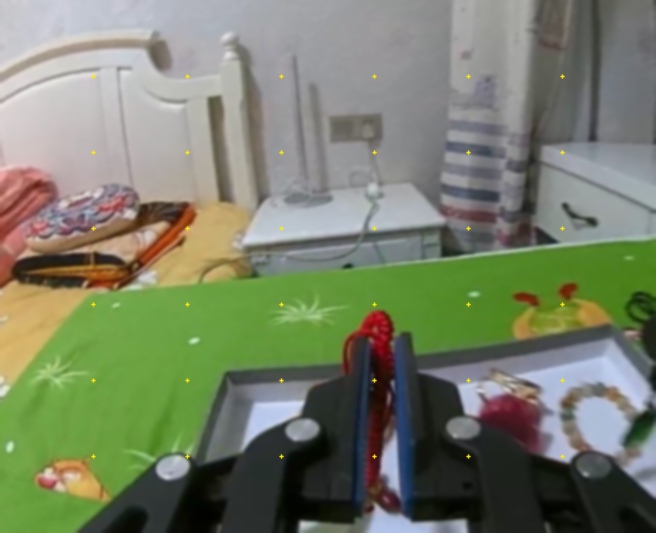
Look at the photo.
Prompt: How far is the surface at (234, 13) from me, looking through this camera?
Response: 115.8 centimetres

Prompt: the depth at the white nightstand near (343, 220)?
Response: 111.6 centimetres

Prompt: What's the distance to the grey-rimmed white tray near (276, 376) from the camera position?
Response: 28.1 centimetres

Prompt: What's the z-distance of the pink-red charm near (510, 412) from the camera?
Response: 20.3 centimetres

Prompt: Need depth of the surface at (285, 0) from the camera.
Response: 114.5 centimetres

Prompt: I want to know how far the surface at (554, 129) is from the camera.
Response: 83.1 centimetres

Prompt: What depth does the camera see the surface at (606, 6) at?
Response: 70.7 centimetres

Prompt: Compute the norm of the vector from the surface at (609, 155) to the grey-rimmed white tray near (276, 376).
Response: 78.7 centimetres

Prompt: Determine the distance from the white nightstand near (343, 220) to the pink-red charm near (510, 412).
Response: 93.8 centimetres

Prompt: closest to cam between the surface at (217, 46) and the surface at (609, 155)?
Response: the surface at (609, 155)

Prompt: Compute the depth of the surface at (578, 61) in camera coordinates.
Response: 75.8 centimetres

